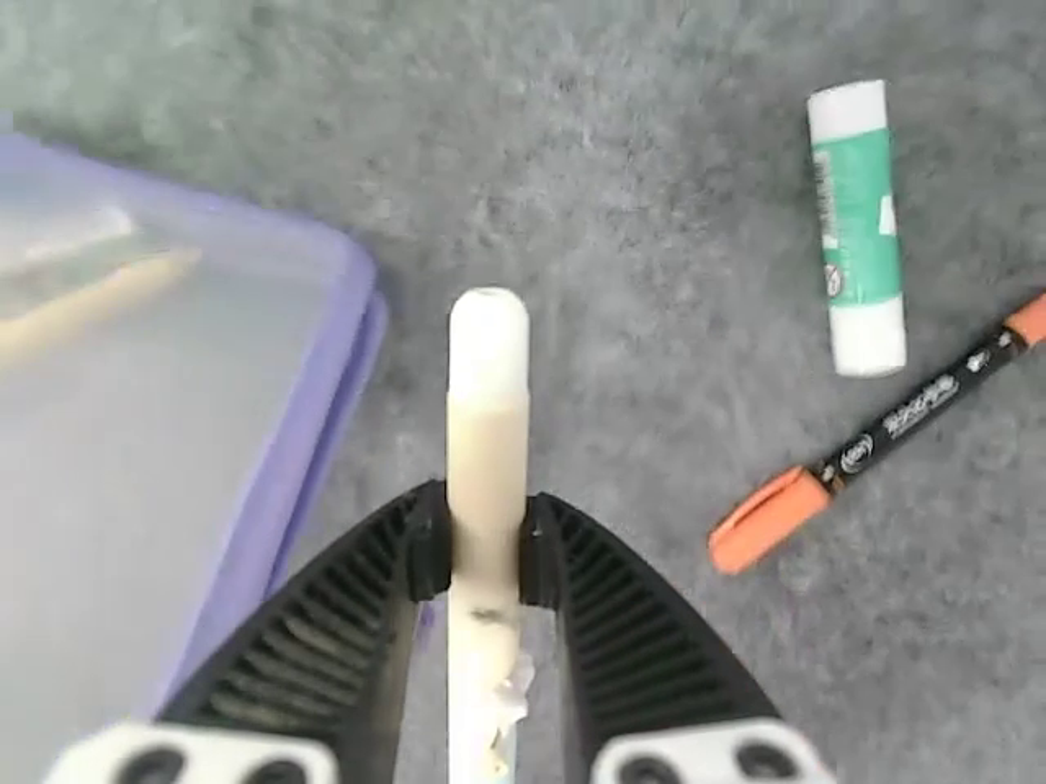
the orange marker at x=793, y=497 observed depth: 237 millimetres
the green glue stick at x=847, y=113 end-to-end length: 81 millimetres
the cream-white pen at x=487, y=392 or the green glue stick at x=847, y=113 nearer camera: the cream-white pen
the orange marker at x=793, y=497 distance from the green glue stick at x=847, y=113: 115 millimetres
